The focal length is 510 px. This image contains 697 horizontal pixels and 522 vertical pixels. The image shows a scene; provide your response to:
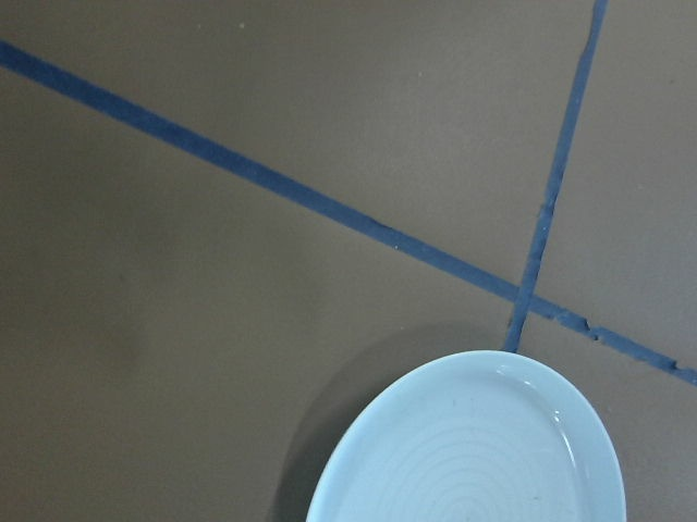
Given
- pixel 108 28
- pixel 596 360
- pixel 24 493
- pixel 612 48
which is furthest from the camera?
pixel 612 48

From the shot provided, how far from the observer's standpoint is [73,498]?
20.2 cm

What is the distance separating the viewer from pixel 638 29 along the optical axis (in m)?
0.341

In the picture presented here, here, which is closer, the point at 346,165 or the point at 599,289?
the point at 346,165

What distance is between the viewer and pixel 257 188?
23.9 cm

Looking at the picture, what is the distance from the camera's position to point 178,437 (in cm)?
21.7

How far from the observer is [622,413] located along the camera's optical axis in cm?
30.7

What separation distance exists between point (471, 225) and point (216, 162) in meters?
0.139

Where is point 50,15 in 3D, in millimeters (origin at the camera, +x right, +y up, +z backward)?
(-127, 106, -214)

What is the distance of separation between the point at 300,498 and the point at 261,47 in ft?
0.704

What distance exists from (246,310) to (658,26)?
0.340m

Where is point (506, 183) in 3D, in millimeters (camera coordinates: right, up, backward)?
(91, 46, -291)

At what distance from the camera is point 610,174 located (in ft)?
1.049

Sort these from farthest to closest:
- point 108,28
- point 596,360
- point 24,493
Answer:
1. point 596,360
2. point 108,28
3. point 24,493

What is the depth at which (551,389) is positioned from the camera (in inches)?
10.79

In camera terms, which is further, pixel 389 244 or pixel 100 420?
pixel 389 244

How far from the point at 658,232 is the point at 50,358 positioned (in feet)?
1.154

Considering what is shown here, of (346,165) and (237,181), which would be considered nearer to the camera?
(237,181)

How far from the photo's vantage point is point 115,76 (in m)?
0.221

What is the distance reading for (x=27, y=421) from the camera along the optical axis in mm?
199

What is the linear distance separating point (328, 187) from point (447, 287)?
0.083m

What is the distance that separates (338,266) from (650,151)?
0.235 m

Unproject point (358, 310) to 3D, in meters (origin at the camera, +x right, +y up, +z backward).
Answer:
(0.005, -0.023, -0.252)
